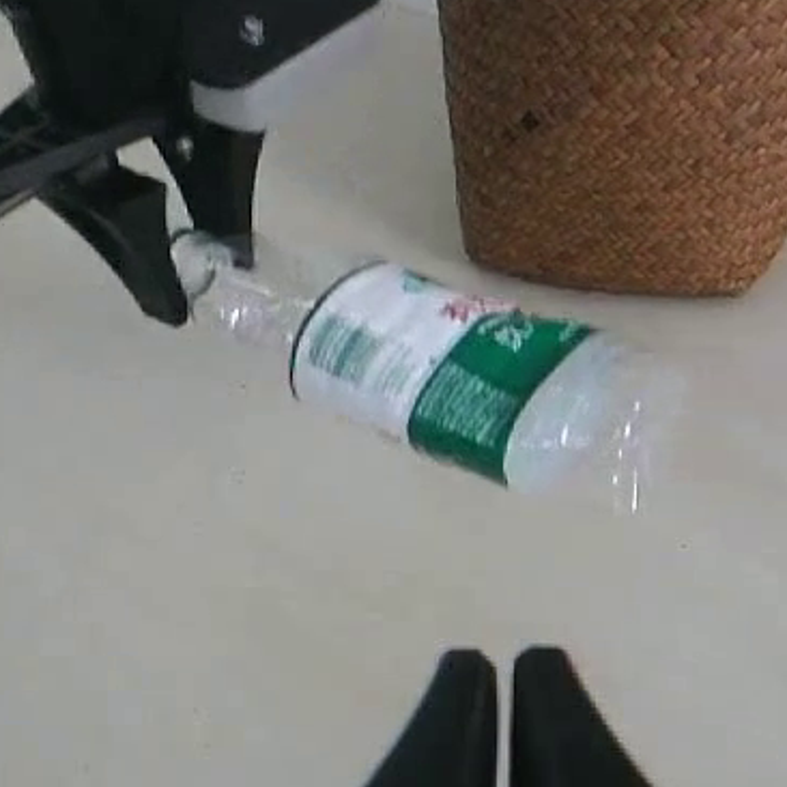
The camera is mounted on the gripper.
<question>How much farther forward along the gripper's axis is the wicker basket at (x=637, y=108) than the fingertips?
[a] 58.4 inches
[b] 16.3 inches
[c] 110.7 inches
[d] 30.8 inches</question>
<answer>b</answer>
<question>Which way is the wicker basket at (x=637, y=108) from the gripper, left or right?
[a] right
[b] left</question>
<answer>a</answer>
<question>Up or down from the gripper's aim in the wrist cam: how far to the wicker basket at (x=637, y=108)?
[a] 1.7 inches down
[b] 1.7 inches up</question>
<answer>b</answer>
